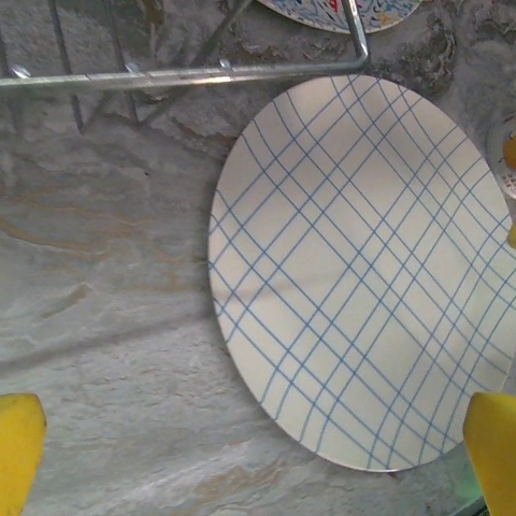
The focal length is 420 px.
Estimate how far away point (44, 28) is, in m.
0.21
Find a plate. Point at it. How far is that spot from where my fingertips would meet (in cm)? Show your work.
Where the fingertips would meet: at (254, 417), depth ≈ 9.3 cm
Plate: at (366, 280), depth ≈ 27.2 cm
Ahead = object depth - fingertip depth = 27.2 - 9.3 = 17.9 cm
Right of the fingertips ≈ 7.4 cm
Down from the fingertips ≈ -2.1 cm
Straight-line distance = sqrt(ahead^2 + right^2 + down^2) = sqrt(17.9^2 + 7.4^2 + (-2.1)^2) = 19.5 cm
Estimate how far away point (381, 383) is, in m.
0.27
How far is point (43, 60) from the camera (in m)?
0.21
